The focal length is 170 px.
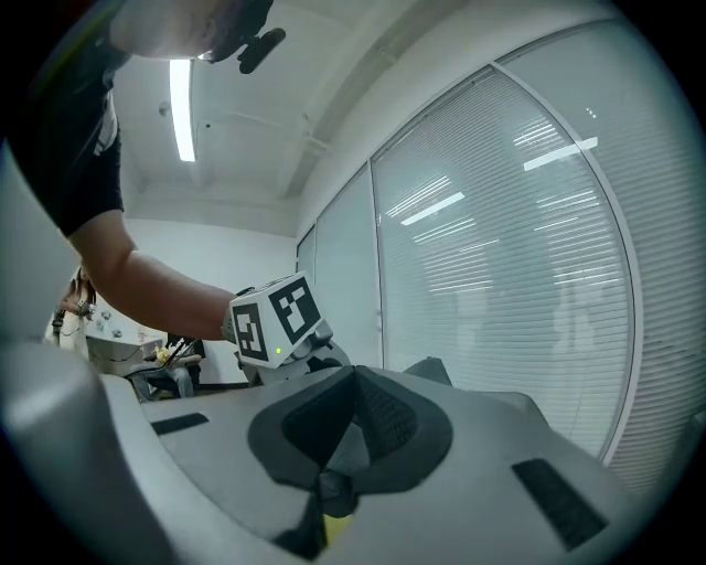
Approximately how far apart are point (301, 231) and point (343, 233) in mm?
1410

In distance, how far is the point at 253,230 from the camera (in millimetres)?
2486

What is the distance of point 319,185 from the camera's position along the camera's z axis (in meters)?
2.090

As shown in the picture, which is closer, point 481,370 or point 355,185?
point 481,370

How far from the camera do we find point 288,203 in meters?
2.876

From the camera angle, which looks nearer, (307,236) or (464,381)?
(464,381)

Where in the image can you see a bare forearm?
(153, 292)

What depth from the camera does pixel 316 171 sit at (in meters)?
2.326

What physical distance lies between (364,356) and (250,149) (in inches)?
122.30

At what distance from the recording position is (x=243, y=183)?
248.0cm

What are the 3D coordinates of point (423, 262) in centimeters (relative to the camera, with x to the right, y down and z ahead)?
(33.1, -9.0, 76.6)

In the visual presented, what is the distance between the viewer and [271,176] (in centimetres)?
246.5

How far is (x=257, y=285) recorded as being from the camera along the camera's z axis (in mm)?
2372

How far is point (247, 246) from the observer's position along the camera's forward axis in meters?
2.401

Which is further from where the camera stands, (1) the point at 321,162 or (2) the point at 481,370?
(1) the point at 321,162

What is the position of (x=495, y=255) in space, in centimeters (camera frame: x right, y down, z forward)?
(51.8, -9.3, 49.9)

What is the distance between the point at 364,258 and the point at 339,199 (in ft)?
2.649

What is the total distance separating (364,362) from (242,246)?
2537 millimetres
